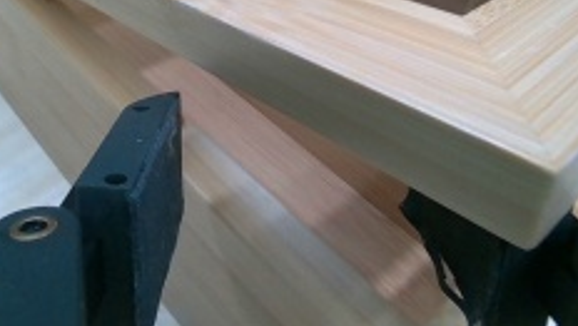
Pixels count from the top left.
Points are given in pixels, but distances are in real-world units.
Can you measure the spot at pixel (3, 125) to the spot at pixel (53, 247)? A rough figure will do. 183 millimeters
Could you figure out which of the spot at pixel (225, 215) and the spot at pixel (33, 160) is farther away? the spot at pixel (33, 160)
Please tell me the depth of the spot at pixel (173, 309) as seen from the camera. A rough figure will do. 167 millimeters
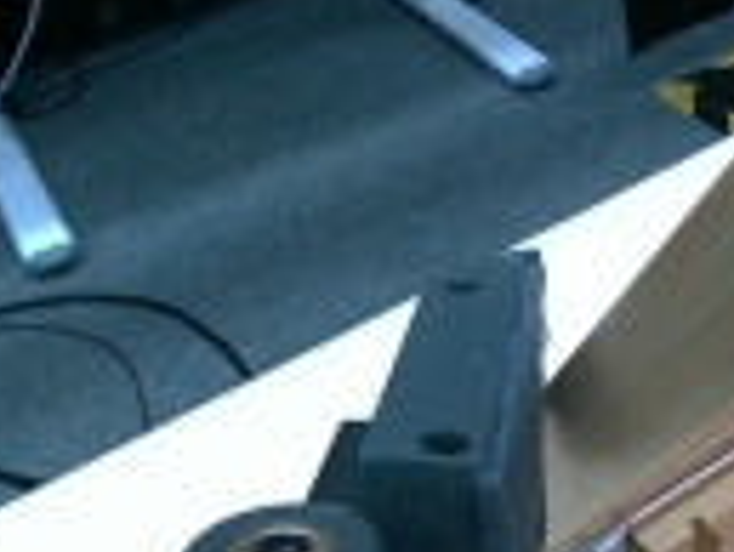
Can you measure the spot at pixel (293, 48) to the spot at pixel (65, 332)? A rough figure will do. 732 millimeters
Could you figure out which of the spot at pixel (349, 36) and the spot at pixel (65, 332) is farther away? the spot at pixel (349, 36)
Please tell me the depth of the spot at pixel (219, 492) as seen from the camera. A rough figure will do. 419 millimeters
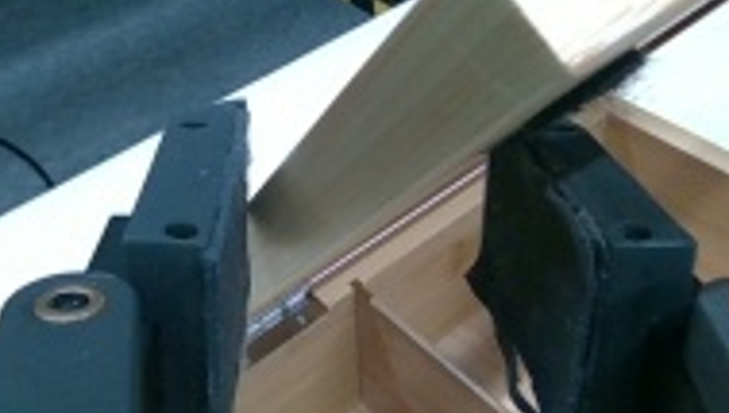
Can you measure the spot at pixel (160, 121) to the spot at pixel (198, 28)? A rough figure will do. 313 millimeters
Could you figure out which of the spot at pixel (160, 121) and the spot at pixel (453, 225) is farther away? the spot at pixel (160, 121)
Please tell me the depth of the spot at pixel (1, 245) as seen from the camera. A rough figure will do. 405 millimeters
